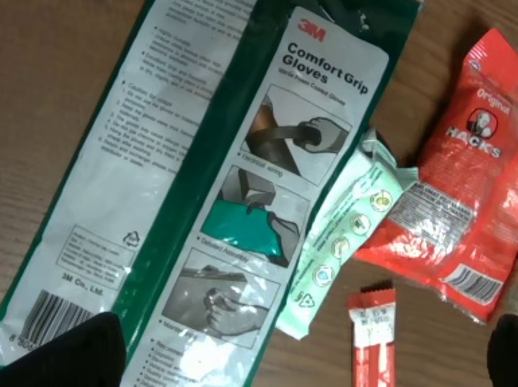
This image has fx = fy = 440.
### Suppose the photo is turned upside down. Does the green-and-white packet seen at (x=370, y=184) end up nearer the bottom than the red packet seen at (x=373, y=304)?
Yes

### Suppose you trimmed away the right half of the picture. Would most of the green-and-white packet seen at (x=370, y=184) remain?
No

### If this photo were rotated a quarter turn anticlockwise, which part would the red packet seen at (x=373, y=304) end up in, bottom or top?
Top

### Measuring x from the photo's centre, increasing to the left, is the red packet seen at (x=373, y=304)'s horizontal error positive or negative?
Negative

